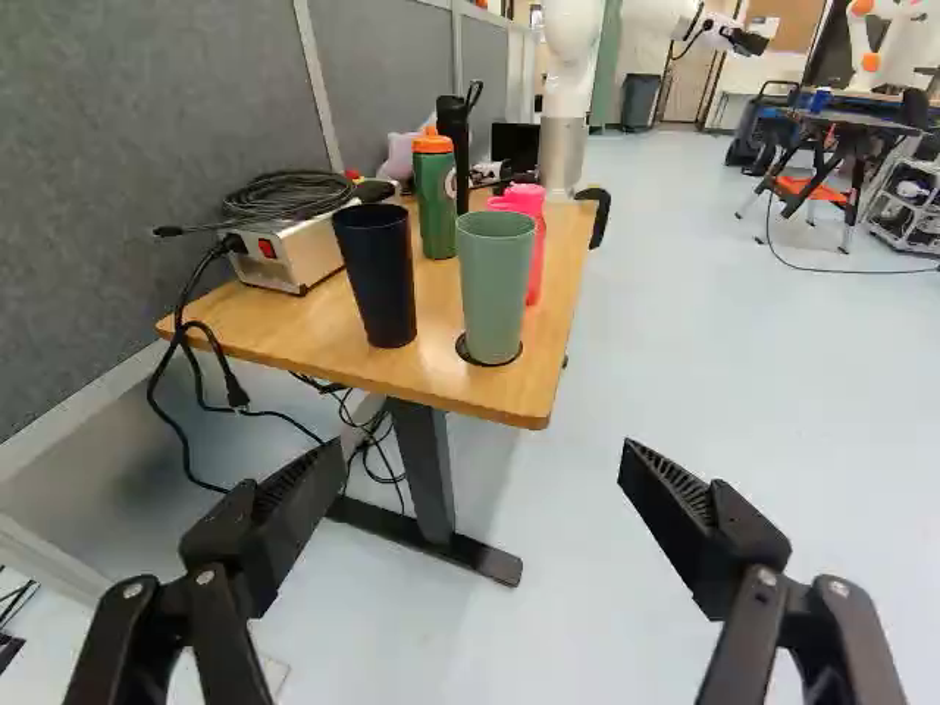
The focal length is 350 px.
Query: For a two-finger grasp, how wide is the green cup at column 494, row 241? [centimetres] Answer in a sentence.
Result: A grasp on the green cup at column 494, row 241 requires a jaw opening of about 7.2 centimetres.
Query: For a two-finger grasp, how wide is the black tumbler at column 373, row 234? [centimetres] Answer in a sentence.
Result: A grasp on the black tumbler at column 373, row 234 requires a jaw opening of about 7.2 centimetres.
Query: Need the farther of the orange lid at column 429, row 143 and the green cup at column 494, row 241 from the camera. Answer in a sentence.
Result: Checking the orange lid at column 429, row 143 against the green cup at column 494, row 241, the farther from the camera turns out to be the orange lid.
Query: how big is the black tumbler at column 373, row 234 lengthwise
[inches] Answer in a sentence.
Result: The span of the black tumbler at column 373, row 234 along its longest direction is 7.1 inches.
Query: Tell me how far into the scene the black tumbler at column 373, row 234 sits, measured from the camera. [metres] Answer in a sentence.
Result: From where the picture was taken, the black tumbler at column 373, row 234 is about 0.372 metres away.
